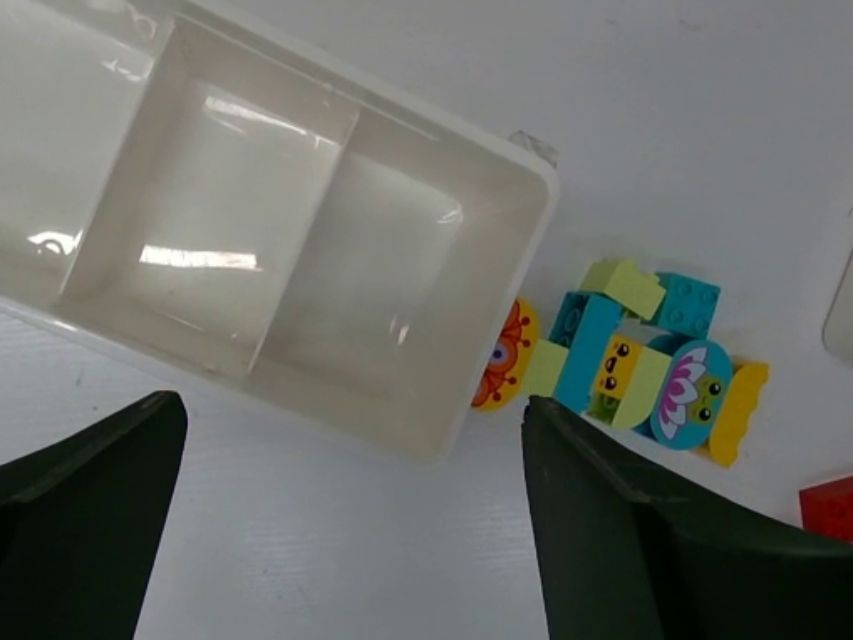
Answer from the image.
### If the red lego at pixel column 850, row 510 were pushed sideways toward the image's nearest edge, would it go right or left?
Right.

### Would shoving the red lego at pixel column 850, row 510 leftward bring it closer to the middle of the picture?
Yes.

